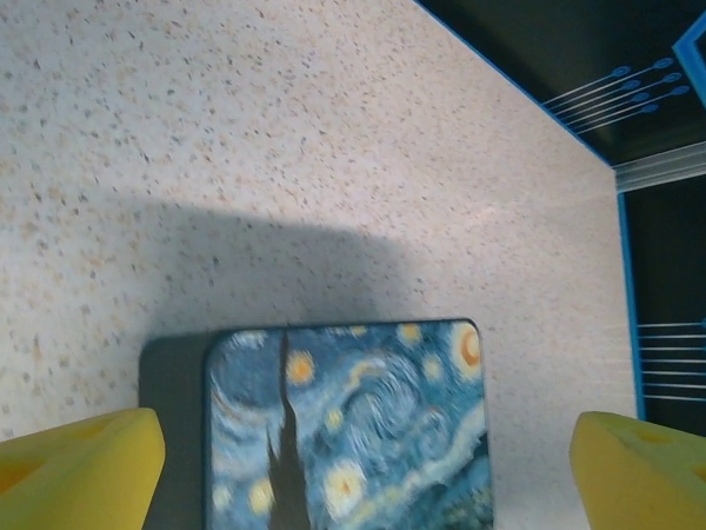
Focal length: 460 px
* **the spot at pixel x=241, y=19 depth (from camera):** 278 mm.
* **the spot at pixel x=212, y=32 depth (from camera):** 263 mm.
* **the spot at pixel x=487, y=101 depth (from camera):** 477 mm.
